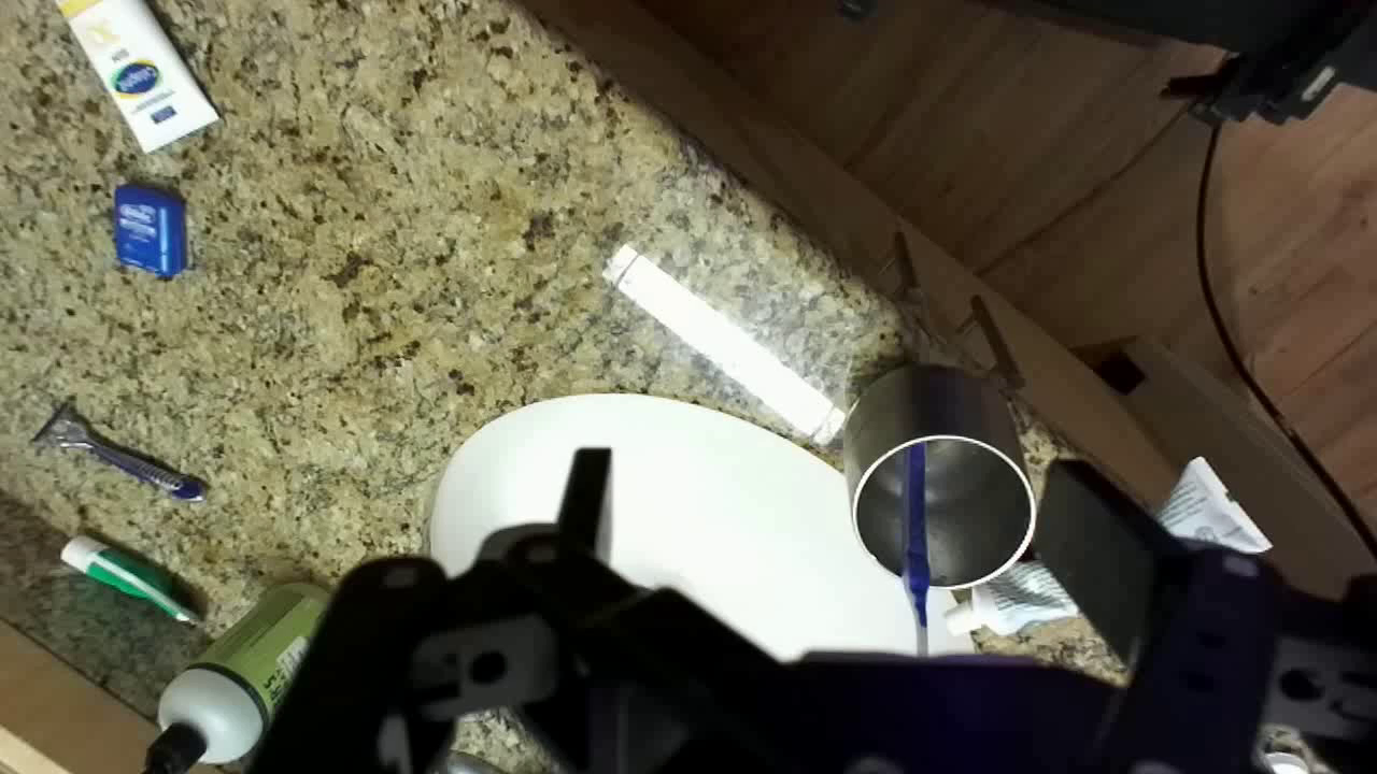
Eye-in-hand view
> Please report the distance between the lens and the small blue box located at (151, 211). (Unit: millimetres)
495
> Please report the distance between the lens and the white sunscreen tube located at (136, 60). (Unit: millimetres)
461
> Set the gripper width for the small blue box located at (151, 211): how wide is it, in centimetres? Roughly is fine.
4
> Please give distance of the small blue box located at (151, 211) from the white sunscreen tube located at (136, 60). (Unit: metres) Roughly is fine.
0.09
